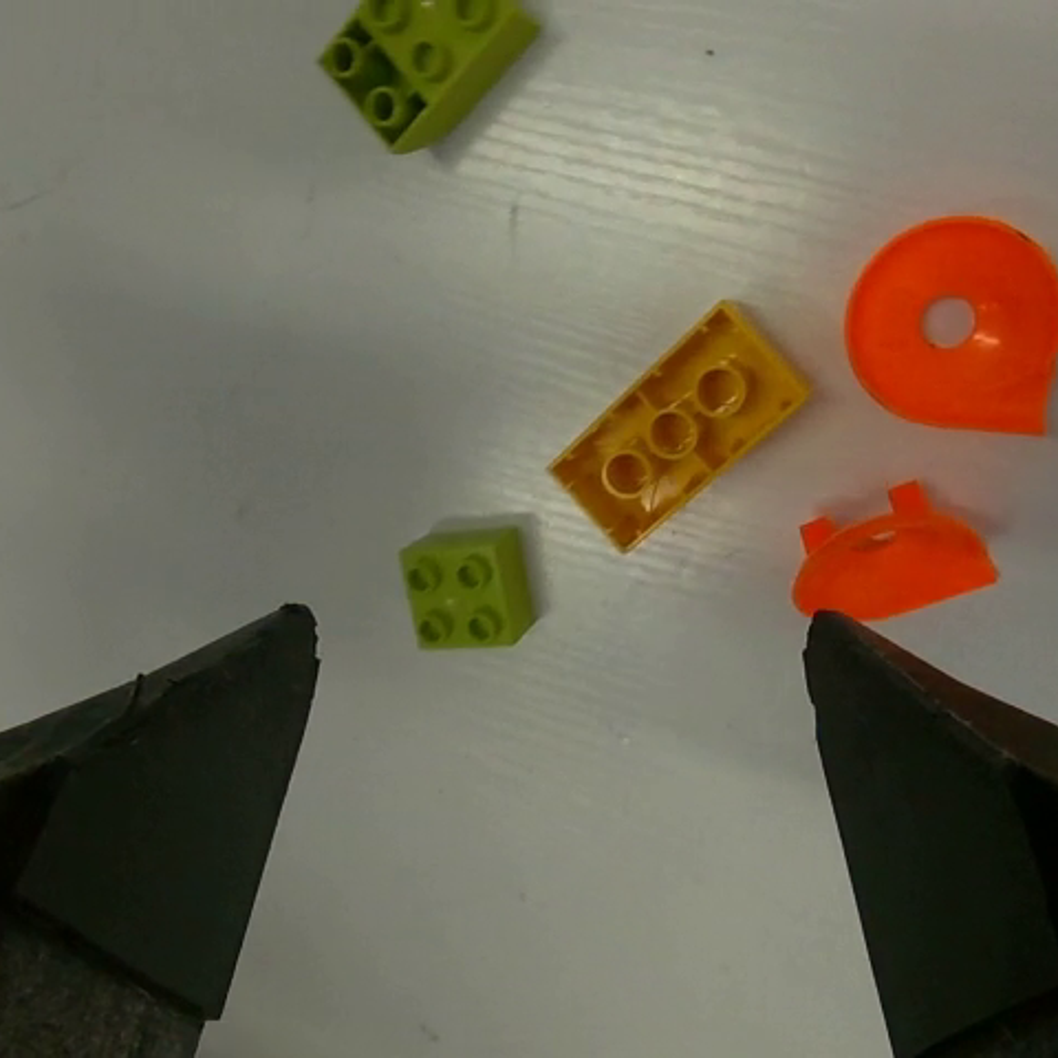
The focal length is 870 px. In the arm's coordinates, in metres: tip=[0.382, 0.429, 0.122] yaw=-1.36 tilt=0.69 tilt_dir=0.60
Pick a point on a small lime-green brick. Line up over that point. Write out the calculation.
Small lime-green brick: at (470, 585)
Spot straight below the gripper: (668, 518)
Gap right in the picture ≈ -0.058 m
Gap up in the picture ≈ -0.023 m
Picture right, in the arm's axes = (cos(yaw), sin(yaw)) = (cos(-1.36), sin(-1.36)) = (0.209, -0.978)
Picture up, in the arm's axes = (-sin(yaw), cos(yaw)) = (0.978, 0.209)
Move = gap right · picture right + gap up · picture up = -0.058 · (0.209, -0.978) + (-0.023) · (0.978, 0.209) = (-0.035, 0.052) m
Goal = tip + move = (0.382, 0.429) + (-0.035, 0.052) = (0.347, 0.481) m
Length of the move = √((-0.035)² + 0.052²) = 0.063 m
Lined up to begin with (within 0.02 m)? 0.063 ≥ 0.02, so no
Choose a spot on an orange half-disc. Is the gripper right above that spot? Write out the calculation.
Orange half-disc: at (893, 565)
Spot straight below the gripper: (668, 518)
Gap right in the picture ≈ 0.057 m
Gap up in the picture ≈ -0.011 m
Picture right, in the arm's axes = (cos(yaw), sin(yaw)) = (cos(-1.36), sin(-1.36)) = (0.209, -0.978)
Picture up, in the arm's axes = (-sin(yaw), cos(yaw)) = (0.978, 0.209)
Move = gap right · picture right + gap up · picture up = 0.057 · (0.209, -0.978) + (-0.011) · (0.978, 0.209) = (0.001, -0.058) m
Goal = tip + move = (0.382, 0.429) + (0.001, -0.058) = (0.383, 0.371) m
Length of the move = √(0.001² + (-0.058)²) = 0.058 m
Lined up (within 0.02 m)? 0.058 ≥ 0.02, so no
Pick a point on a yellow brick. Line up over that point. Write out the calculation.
Yellow brick: at (675, 426)
Spot straight below the gripper: (668, 518)
Gap right in the picture ≈ 0.000 m
Gap up in the picture ≈ 0.024 m
Picture right, in the arm's axes = (cos(yaw), sin(yaw)) = (cos(-1.36), sin(-1.36)) = (0.209, -0.978)
Picture up, in the arm's axes = (-sin(yaw), cos(yaw)) = (0.978, 0.209)
Move = gap right · picture right + gap up · picture up = 0.000 · (0.209, -0.978) + 0.024 · (0.978, 0.209) = (0.023, 0.005) m
Goal = tip + move = (0.382, 0.429) + (0.023, 0.005) = (0.405, 0.434) m
Length of the move = √(0.023² + 0.005²) = 0.024 m
Lined up to begin with (within 0.02 m)? 0.024 ≥ 0.02, so no
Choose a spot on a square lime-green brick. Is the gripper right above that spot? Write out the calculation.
Square lime-green brick: at (433, 60)
Spot straight below the gripper: (668, 518)
Gap right in the picture ≈ -0.061 m
Gap up in the picture ≈ 0.114 m
Picture right, in the arm's axes = (cos(yaw), sin(yaw)) = (cos(-1.36), sin(-1.36)) = (0.209, -0.978)
Picture up, in the arm's axes = (-sin(yaw), cos(yaw)) = (0.978, 0.209)
Move = gap right · picture right + gap up · picture up = -0.061 · (0.209, -0.978) + 0.114 · (0.978, 0.209) = (0.099, 0.083) m
Goal = tip + move = (0.382, 0.429) + (0.099, 0.083) = (0.481, 0.512) m
Length of the move = √(0.099² + 0.083²) = 0.129 m
Lined up (within 0.02 m)? 0.129 ≥ 0.02, so no
